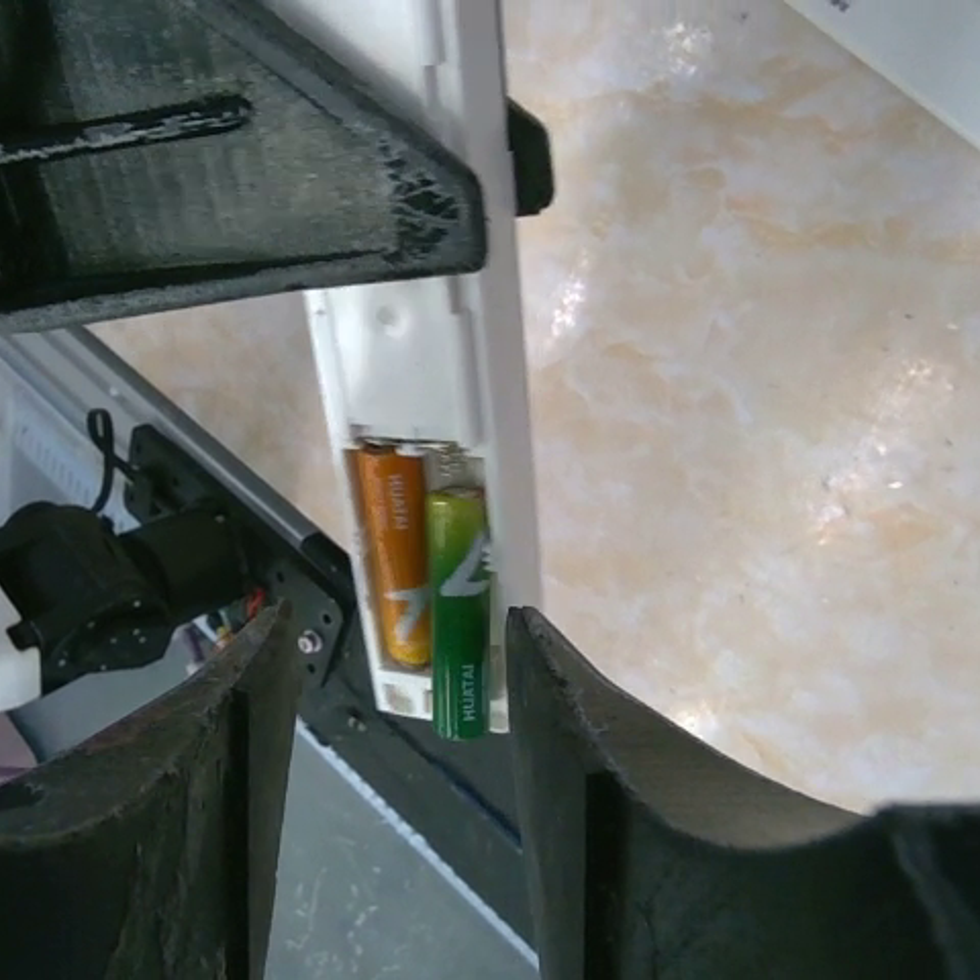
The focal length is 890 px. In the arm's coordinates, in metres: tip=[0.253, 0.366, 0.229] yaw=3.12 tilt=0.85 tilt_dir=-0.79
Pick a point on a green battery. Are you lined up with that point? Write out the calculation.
Green battery: pixel (458, 603)
Where the gripper would land if lowered straight down: (423, 606)
Gap right in the image ≈ 0.006 m
Gap up in the image ≈ 0.002 m
Image right, in the arm's axes = (cos(yaw), sin(yaw)) = (cos(3.12), sin(3.12)) = (-1.000, 0.022)
Image up, in the arm's axes = (-sin(yaw), cos(yaw)) = (-0.022, -1.000)
Move = gap right × image right + gap up × image up = 0.006 × (-1.000, 0.022) + 0.002 × (-0.022, -1.000) = (-0.006, -0.002) m
Target = tip + move = (0.253, 0.366) + (-0.006, -0.002) = (0.247, 0.364) m
Distance to move = √((-0.006)² + (-0.002)²) = 0.006 m
Lined up (within 0.02 m)? 0.006 < 0.02, so yes
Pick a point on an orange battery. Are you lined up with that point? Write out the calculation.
Orange battery: pixel (393, 552)
Where the gripper would land if lowered straight down: (423, 606)
Gap right in the image ≈ -0.004 m
Gap up in the image ≈ 0.010 m
Image right, in the arm's axes = (cos(yaw), sin(yaw)) = (cos(3.12), sin(3.12)) = (-1.000, 0.022)
Image up, in the arm's axes = (-sin(yaw), cos(yaw)) = (-0.022, -1.000)
Move = gap right × image right + gap up × image up = -0.004 × (-1.000, 0.022) + 0.010 × (-0.022, -1.000) = (0.004, -0.010) m
Target = tip + move = (0.253, 0.366) + (0.004, -0.010) = (0.257, 0.356) m
Distance to move = √(0.004² + (-0.010)²) = 0.011 m
Lined up (within 0.02 m)? 0.011 < 0.02, so yes
